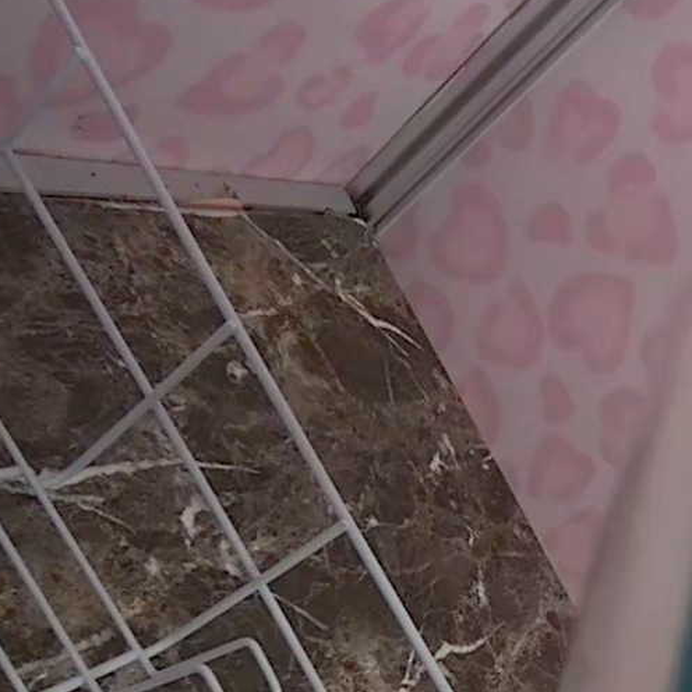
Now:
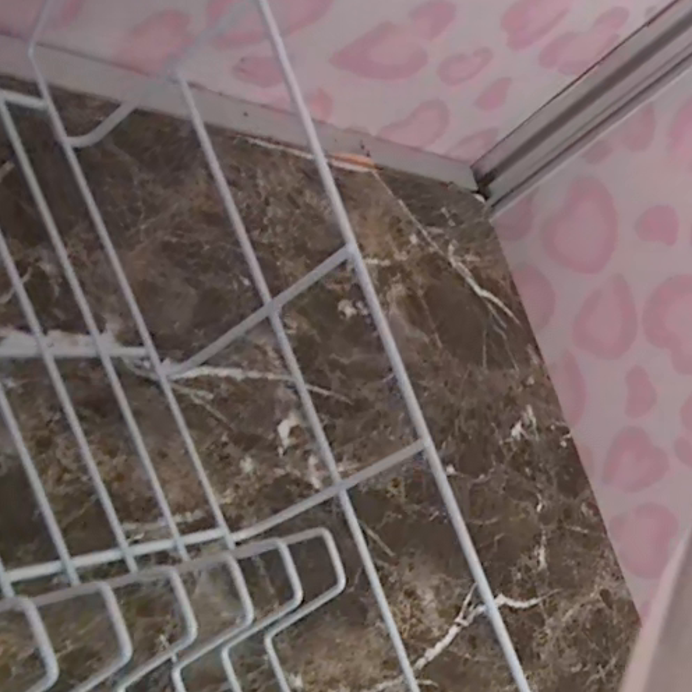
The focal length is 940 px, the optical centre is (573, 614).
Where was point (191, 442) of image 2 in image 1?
[84, 558]
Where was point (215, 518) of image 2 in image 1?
[125, 638]
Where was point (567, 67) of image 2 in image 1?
[431, 73]
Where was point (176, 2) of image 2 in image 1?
out of view
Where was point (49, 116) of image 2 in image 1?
out of view
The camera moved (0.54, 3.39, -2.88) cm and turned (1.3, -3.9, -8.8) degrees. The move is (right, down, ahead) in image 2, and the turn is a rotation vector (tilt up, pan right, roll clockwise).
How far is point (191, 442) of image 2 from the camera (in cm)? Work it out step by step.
Match in image 1: (84, 558)
Lens distortion: small, but non-square pixels can throw off triangulation
Depth: about 45.2 cm
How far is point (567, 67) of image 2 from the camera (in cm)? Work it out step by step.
Match in image 1: (431, 73)
Lens distortion: small, but non-square pixels can throw off triangulation
Depth: about 70.9 cm
